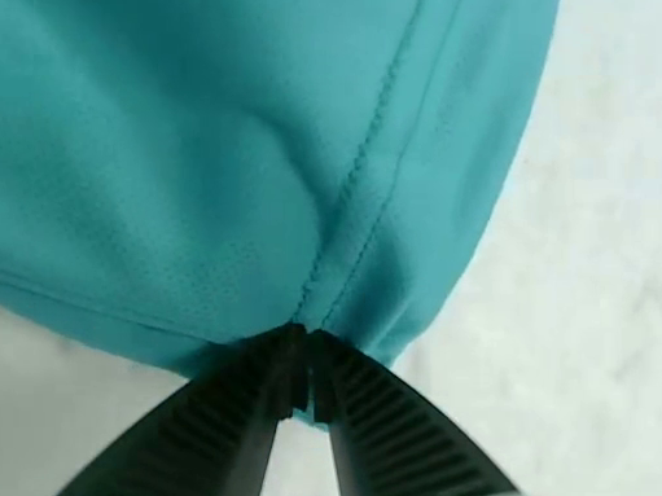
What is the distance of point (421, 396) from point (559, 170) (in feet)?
0.20

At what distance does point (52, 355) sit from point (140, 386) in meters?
0.02

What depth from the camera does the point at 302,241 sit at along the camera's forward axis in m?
0.13

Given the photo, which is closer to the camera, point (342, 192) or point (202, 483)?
point (202, 483)

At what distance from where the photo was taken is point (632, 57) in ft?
0.42

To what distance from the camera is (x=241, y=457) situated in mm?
93

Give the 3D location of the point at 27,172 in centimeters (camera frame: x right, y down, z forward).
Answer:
(-6.3, -1.6, 12.4)

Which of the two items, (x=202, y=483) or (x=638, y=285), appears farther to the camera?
(x=638, y=285)

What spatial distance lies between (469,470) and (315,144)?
7.1cm

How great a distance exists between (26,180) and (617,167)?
12.6 cm

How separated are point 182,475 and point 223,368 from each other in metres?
0.03

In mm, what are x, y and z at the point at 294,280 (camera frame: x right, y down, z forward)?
(-8, 7, 129)

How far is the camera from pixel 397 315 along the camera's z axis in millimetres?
126

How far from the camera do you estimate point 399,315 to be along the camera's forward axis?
0.13 meters

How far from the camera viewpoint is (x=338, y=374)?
0.366 ft

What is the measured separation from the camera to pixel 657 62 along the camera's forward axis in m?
0.13

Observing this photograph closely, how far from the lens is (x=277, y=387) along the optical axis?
0.372 feet

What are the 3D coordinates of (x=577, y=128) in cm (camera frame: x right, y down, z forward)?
(5.3, -2.6, 12.7)

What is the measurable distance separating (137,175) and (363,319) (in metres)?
0.06

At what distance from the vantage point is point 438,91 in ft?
0.41
